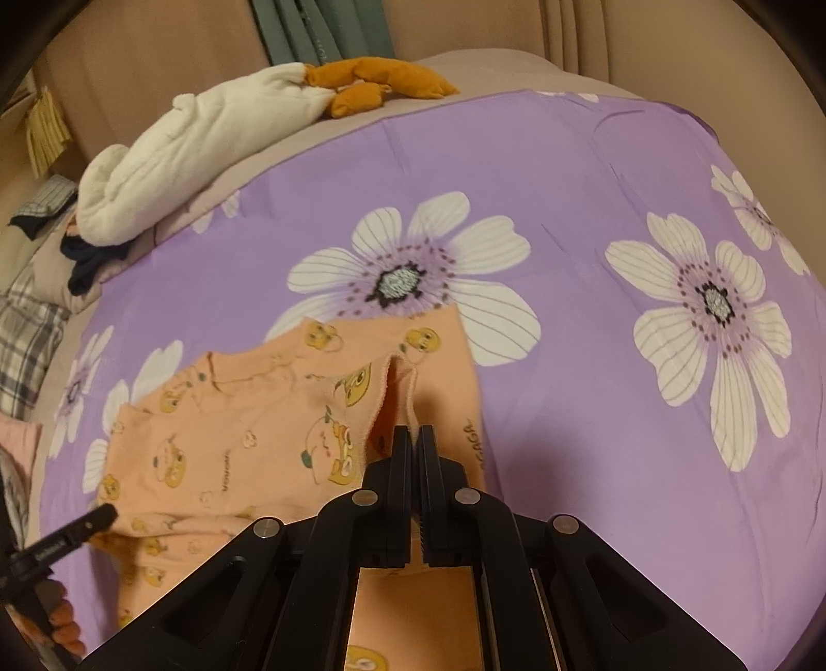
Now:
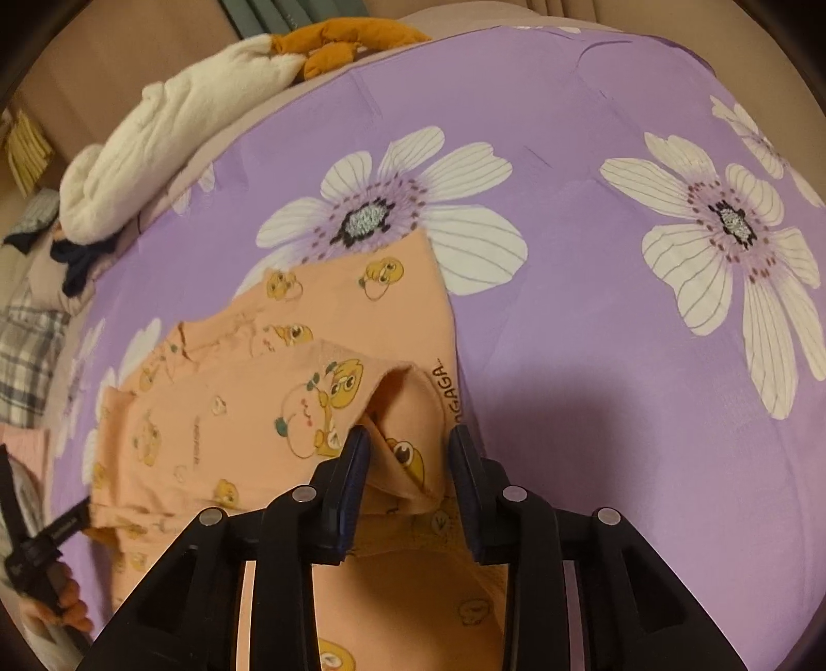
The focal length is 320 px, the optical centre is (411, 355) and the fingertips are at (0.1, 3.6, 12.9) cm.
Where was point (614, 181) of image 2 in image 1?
[616, 266]
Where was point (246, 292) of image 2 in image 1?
[281, 335]
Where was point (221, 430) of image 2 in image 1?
[252, 463]
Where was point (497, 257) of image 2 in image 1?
[516, 335]
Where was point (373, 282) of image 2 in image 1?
[413, 348]
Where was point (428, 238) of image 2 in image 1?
[459, 312]
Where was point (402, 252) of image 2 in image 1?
[438, 325]
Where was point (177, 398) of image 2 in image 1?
[206, 428]
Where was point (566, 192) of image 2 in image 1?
[575, 276]
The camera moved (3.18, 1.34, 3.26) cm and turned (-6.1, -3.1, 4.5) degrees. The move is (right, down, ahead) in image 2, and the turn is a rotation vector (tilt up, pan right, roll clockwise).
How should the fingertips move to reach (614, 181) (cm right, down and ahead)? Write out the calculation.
Match in image 1: (616, 266)
Lens distortion: too large to triangulate
Depth ≈ 17.3 cm
Right of the camera ≈ 14.8 cm
Down from the camera ≈ -12.7 cm
Offset = (right, down, depth) - fingertips = (14.8, -12.7, 17.3) - (0.1, 3.6, 12.9) = (14.7, -16.3, 4.4) cm
Between the fingers? no
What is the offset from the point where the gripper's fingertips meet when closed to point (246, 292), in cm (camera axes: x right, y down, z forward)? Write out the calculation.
Match in image 1: (281, 335)
Lens distortion: too large to triangulate
Depth ≈ 22.3 cm
Right of the camera ≈ -13.0 cm
Down from the camera ≈ -4.9 cm
Offset = (right, down, depth) - fingertips = (-13.0, -4.9, 22.3) - (0.1, 3.6, 12.9) = (-13.1, -8.5, 9.4) cm
Between the fingers? no
